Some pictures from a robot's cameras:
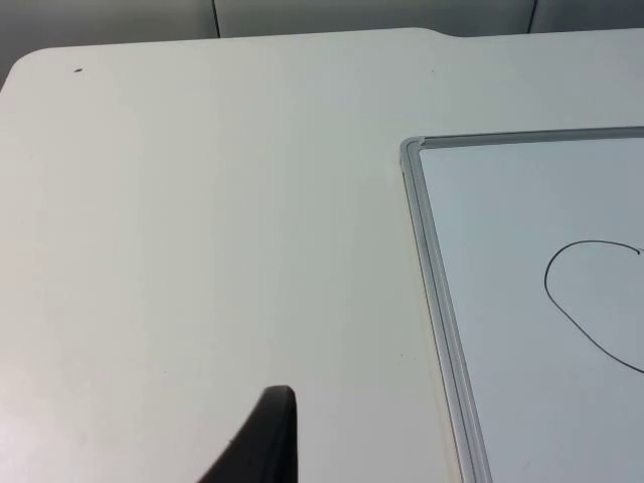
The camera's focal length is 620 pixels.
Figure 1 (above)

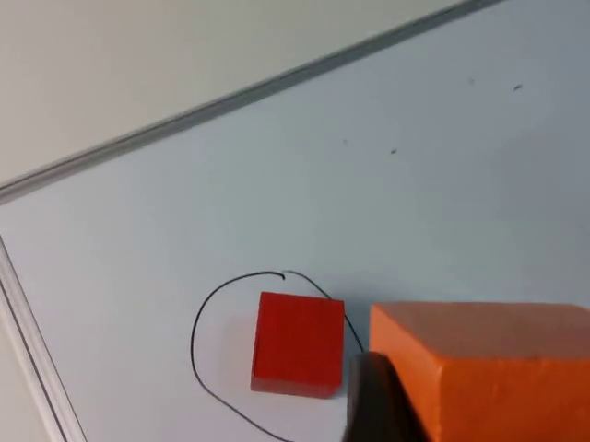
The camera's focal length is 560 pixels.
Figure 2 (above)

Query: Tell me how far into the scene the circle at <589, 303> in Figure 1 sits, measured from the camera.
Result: Looking through the camera, the circle at <589, 303> in Figure 1 is about 461 mm away.
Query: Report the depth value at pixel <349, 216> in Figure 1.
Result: In camera coordinates, pixel <349, 216> in Figure 1 has a depth of 538 mm.
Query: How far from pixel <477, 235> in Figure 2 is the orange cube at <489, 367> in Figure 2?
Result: From the orange cube at <489, 367> in Figure 2 to pixel <477, 235> in Figure 2 it is 348 mm.
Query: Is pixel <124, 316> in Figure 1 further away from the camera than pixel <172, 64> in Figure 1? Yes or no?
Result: no
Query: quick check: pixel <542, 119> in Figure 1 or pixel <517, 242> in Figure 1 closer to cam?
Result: Of pixel <542, 119> in Figure 1 and pixel <517, 242> in Figure 1, the camera is closer to pixel <517, 242> in Figure 1.
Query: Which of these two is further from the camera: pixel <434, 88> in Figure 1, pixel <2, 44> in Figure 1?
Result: Of pixel <434, 88> in Figure 1 and pixel <2, 44> in Figure 1, the camera is farther from pixel <2, 44> in Figure 1.
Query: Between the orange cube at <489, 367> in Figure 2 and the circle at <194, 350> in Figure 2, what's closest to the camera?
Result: Of the orange cube at <489, 367> in Figure 2 and the circle at <194, 350> in Figure 2, the one in front from the camera's view is the orange cube.
